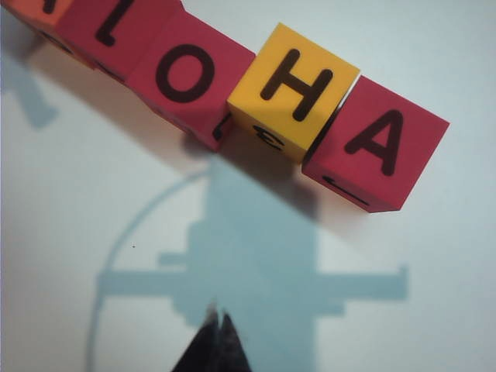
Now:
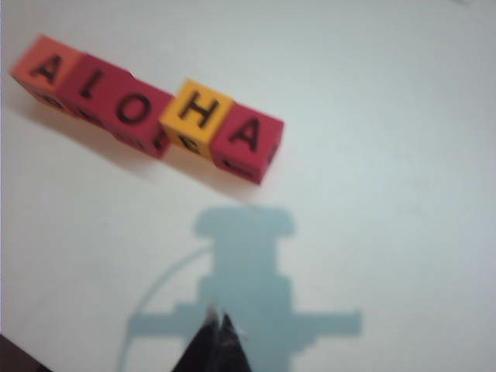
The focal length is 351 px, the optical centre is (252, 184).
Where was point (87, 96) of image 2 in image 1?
[109, 41]
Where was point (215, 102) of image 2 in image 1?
[327, 74]
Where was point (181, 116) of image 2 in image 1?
[265, 94]
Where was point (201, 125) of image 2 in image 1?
[297, 115]
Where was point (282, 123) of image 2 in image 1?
[446, 125]
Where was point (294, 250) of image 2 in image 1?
[415, 324]
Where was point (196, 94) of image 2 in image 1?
[294, 54]
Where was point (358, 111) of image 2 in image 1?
out of view
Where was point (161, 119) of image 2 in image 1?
[230, 96]
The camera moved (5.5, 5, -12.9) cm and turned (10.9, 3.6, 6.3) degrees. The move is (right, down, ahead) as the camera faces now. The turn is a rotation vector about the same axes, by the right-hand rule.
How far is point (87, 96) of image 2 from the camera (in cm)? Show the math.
In image 1: (109, 41)
Lens distortion: small
Corrected for the turn = (109, 41) rotated by (-10.9, -3.6, -6.3) degrees = (80, 128)
Parallax in y = 128 - 96 = 32 px
Pixels from centre = 128 - 184 = -56 px
Depth = (focal length · move down - pixels from centre · move ahead) / parallax = (351 · 5 - (-56) · (-12.9)) / 32 = (1755 - 722.4) / 32 = 1032.6 / 32 = 32.3 cm
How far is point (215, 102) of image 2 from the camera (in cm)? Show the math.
In image 1: (327, 74)
Lens distortion: small
Corrected for the turn = (327, 74) rotated by (-10.9, -3.6, -6.3) degrees = (293, 139)
Parallax in x = 293 - 215 = 78 px
Pixels from centre = 293 - 252 = 41 px
Depth = (focal length · move right - pixels from centre · move ahead) / parallax = (351 · 5.5 - 41 · (-12.9)) / 78 = (1930.5 - (-528.9)) / 78 = 2459.4 / 78 = 31.5 cm
